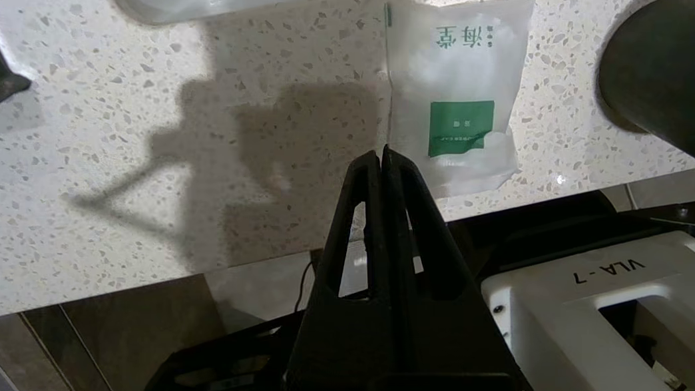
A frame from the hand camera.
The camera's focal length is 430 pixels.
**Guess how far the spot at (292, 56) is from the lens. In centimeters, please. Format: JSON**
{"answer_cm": 19.4}

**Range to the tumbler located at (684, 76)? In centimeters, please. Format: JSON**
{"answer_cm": 16.3}

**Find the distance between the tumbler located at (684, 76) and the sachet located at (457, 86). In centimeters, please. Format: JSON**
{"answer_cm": 8.5}

